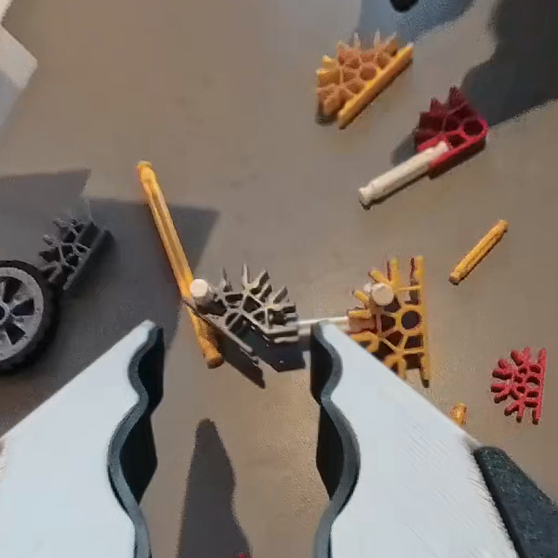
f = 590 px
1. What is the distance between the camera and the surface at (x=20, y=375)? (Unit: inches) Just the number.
8.3
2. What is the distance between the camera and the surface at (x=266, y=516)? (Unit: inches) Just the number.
6.9
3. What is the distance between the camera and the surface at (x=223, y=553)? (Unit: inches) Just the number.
6.7
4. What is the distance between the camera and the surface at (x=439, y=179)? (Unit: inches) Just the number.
8.6
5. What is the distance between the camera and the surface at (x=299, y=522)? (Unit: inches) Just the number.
6.8
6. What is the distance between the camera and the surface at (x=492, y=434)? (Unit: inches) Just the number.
7.0
